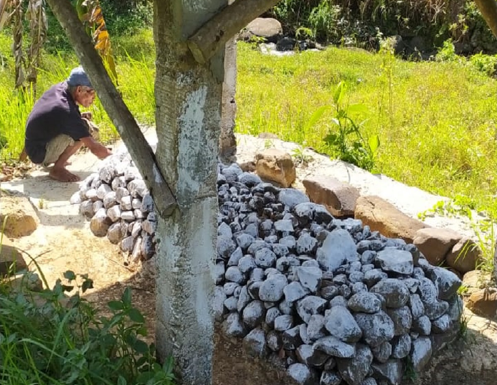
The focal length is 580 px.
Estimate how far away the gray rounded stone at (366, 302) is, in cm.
299.4
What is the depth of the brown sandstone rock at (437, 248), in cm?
414.1
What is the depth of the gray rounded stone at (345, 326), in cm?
291.8
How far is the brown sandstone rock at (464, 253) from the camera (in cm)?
409.8
